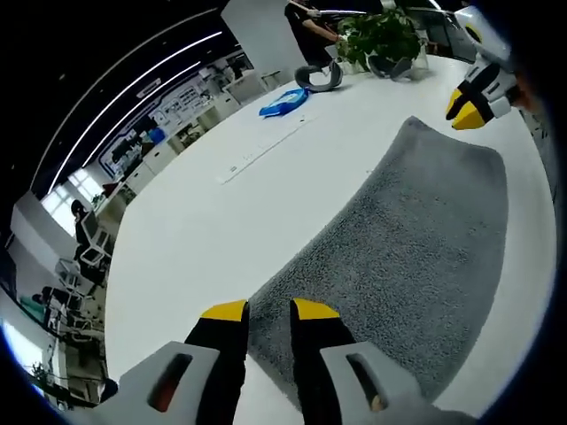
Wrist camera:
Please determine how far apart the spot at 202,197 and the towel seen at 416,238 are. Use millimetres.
365
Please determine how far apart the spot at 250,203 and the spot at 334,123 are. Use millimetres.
238
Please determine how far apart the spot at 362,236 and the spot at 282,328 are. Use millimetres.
108
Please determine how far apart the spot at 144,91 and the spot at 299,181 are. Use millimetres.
6470
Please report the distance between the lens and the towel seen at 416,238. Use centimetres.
13.2
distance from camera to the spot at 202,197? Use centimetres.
36.2
